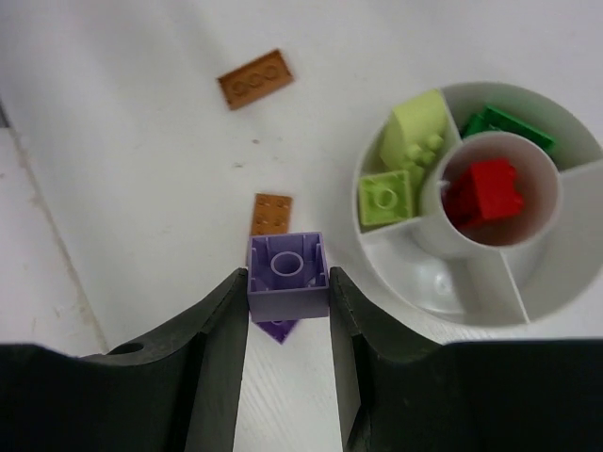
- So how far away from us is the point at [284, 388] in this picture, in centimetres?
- approx. 30.5 centimetres
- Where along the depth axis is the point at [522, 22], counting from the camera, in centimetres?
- approx. 32.0 centimetres
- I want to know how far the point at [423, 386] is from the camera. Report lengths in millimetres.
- approx. 43 millimetres
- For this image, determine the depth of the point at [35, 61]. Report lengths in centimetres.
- approx. 38.0 centimetres
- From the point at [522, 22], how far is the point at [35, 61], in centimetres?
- approx. 47.1 centimetres
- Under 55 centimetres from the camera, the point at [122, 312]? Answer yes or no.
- yes
